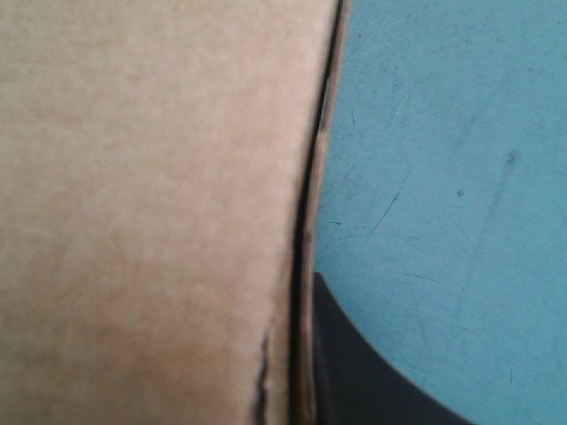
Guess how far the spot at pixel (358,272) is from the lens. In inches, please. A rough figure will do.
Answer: 10 inches
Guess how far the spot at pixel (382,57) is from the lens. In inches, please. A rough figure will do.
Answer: 11 inches
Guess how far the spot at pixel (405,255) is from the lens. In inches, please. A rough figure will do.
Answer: 10 inches
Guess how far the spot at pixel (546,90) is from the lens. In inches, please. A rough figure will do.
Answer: 11 inches
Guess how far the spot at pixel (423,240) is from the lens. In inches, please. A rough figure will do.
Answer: 10 inches
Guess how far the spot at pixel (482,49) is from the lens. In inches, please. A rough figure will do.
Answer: 11 inches
